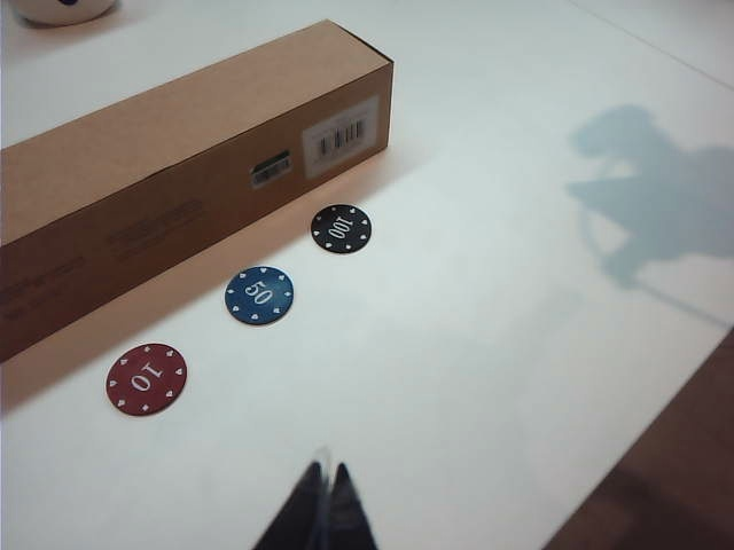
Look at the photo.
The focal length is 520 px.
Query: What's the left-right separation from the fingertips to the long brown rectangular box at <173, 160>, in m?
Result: 0.096m to the left.
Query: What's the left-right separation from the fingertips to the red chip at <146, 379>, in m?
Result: 0.110m to the left.
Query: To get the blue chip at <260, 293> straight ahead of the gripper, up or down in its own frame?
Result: Down.
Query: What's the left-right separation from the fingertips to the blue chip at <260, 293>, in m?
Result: 0.059m to the left.
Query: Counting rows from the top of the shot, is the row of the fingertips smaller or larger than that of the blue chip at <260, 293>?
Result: Larger.
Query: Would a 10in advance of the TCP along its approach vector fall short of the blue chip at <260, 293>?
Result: No.
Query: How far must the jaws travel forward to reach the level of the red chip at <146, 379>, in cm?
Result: Around 14.2cm.
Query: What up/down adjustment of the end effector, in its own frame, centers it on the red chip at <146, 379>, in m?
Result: 0.096m down.
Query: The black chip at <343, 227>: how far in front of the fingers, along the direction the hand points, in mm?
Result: Around 241mm.
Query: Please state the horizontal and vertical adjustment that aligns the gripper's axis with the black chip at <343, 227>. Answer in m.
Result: 0.014m to the left, 0.054m down.
